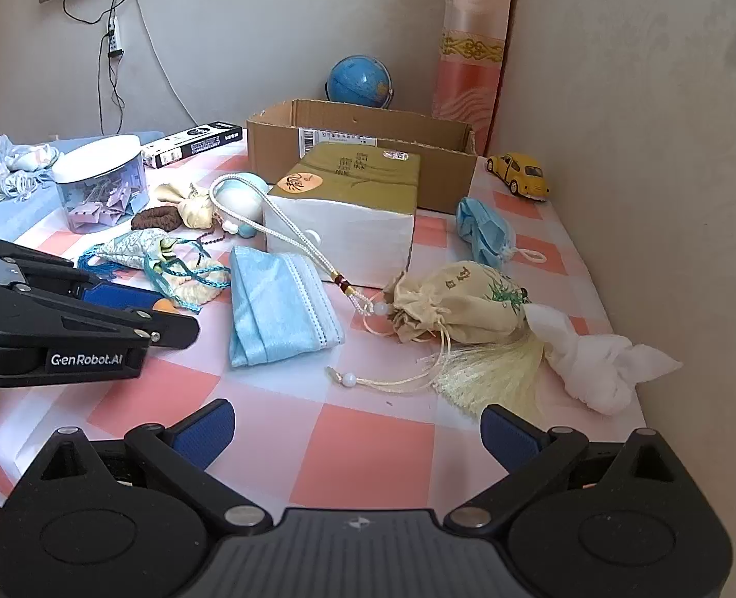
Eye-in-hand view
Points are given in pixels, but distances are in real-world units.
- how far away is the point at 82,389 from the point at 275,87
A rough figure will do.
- 1373 mm
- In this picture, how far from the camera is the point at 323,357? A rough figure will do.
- 206 mm
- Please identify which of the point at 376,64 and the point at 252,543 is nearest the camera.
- the point at 252,543
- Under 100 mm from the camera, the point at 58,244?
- nope
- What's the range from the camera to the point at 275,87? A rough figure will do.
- 1237 mm
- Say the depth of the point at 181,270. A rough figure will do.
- 235 mm
